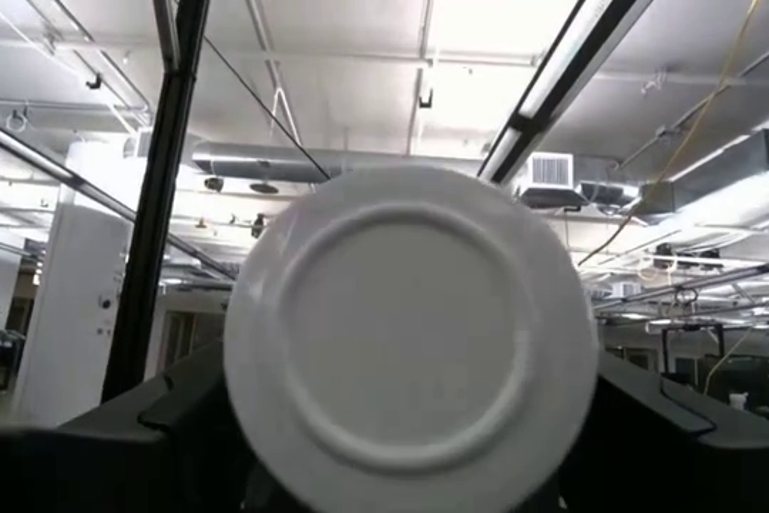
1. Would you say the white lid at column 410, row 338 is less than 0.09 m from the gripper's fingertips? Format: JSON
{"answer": true}
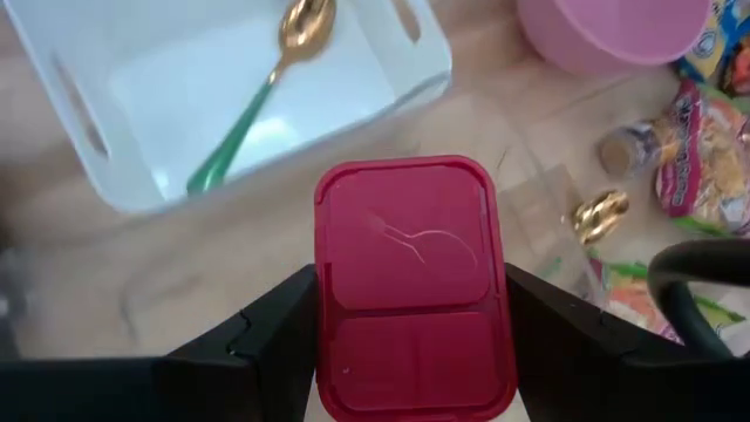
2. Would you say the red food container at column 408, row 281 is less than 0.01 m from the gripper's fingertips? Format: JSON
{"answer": false}
